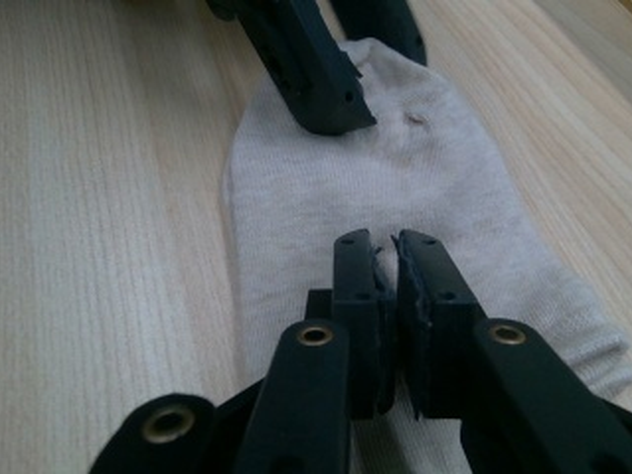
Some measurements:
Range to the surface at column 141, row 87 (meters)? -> approximately 0.15 m
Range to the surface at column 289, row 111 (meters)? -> approximately 0.13 m
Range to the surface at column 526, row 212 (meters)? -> approximately 0.13 m
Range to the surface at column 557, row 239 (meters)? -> approximately 0.12 m
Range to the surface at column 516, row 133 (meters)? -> approximately 0.14 m
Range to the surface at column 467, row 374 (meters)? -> approximately 0.07 m
